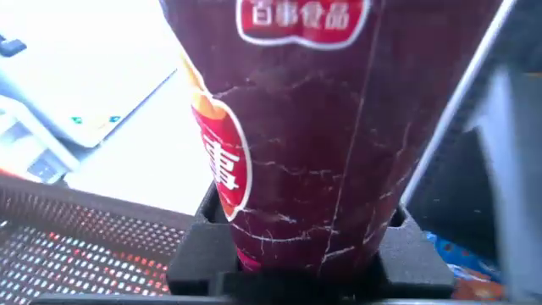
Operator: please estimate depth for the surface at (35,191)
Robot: 34.7 cm, roughly.
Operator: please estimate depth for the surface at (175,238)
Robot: 31.1 cm, roughly.
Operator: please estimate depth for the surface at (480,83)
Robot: 35.3 cm, roughly.
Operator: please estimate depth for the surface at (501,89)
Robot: 30.7 cm, roughly.
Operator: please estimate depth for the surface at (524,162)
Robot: 23.7 cm, roughly.
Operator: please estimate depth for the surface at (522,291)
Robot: 19.3 cm, roughly.
